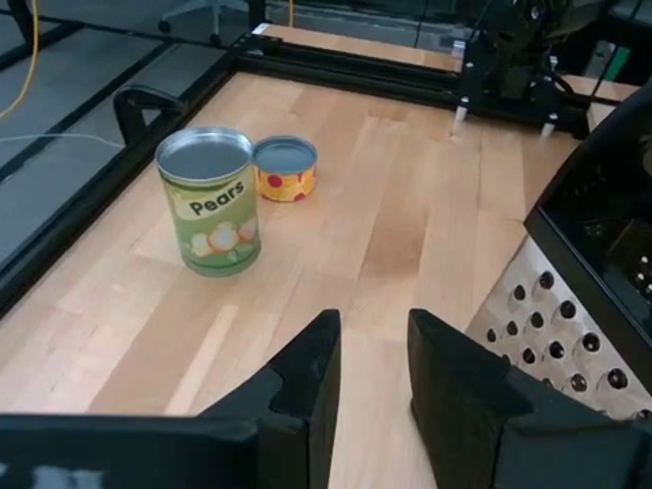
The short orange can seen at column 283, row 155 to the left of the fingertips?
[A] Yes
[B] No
A

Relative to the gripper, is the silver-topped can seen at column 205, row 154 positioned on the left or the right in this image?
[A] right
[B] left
B

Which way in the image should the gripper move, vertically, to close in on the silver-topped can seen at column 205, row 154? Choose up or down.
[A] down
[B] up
B

